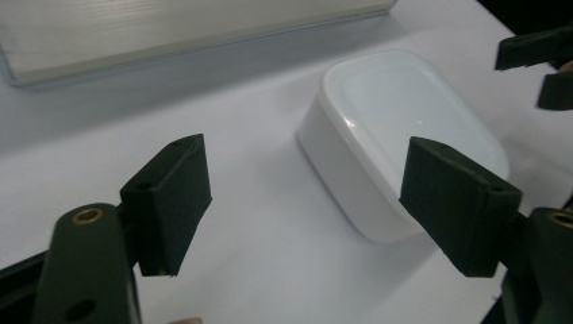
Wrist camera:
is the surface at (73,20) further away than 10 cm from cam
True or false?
true
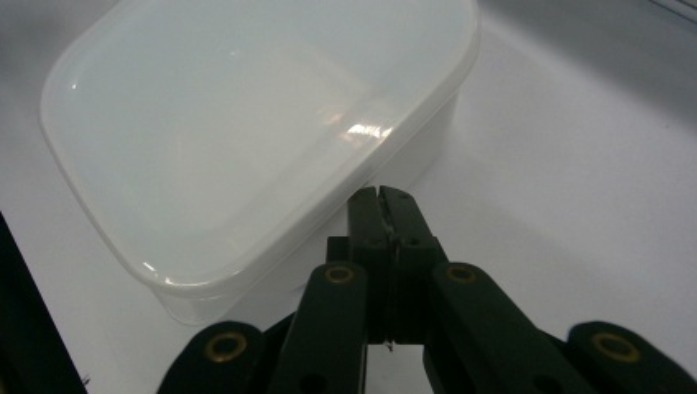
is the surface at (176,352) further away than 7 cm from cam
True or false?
true
